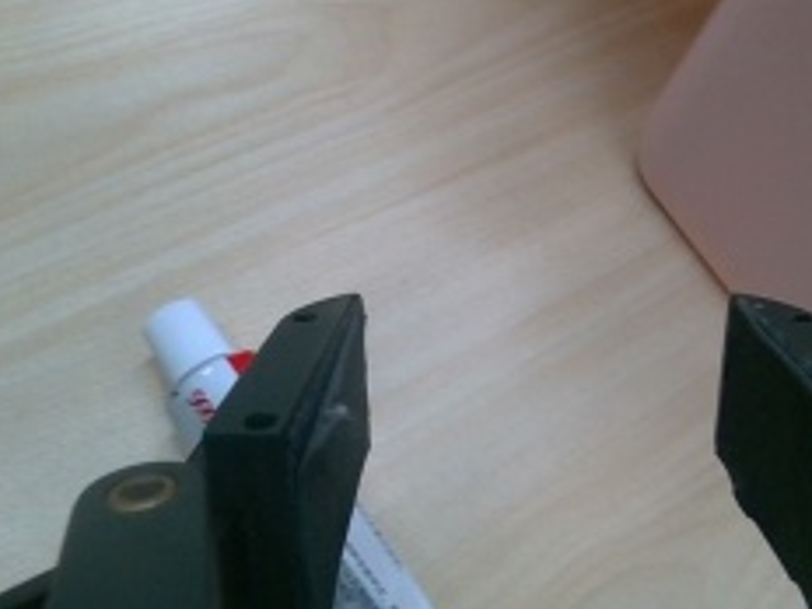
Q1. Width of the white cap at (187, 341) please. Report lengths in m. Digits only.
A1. 0.013

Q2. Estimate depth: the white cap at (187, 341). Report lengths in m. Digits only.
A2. 0.154

